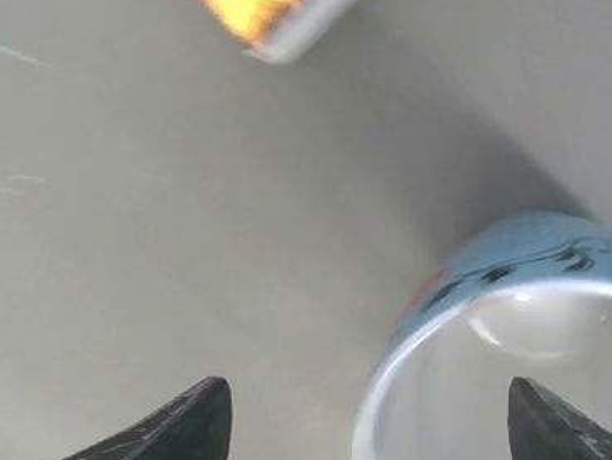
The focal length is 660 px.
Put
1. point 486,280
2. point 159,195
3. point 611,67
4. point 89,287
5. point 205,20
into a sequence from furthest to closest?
point 89,287 → point 159,195 → point 205,20 → point 611,67 → point 486,280

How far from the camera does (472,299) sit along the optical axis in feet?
0.41

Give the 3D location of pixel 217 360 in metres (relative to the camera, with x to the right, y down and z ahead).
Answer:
(-0.035, 0.053, 0.268)

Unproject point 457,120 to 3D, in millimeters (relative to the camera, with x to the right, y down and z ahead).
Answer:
(50, -36, 216)

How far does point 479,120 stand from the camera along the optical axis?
214 millimetres

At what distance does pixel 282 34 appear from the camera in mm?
204

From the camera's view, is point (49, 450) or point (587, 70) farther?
point (49, 450)

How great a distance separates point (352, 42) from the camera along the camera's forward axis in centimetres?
22.0

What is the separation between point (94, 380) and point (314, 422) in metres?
0.10

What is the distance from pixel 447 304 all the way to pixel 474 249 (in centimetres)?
5.9

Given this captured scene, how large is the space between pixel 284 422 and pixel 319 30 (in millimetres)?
152

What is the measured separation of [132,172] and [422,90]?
112 mm

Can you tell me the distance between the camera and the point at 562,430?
0.334 feet

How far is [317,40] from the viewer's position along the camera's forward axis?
223 millimetres

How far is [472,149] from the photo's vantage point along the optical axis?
0.22 m

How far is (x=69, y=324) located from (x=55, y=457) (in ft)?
0.24

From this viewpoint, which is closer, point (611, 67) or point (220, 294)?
point (611, 67)

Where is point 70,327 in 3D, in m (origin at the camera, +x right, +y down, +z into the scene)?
(-0.098, 0.041, 0.284)

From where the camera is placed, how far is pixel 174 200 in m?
0.25

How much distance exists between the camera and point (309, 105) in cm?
23.0

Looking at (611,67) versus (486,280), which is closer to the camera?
(486,280)

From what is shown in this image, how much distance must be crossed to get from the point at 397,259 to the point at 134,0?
0.413 ft

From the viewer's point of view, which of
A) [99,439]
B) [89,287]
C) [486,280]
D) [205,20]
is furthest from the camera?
[99,439]
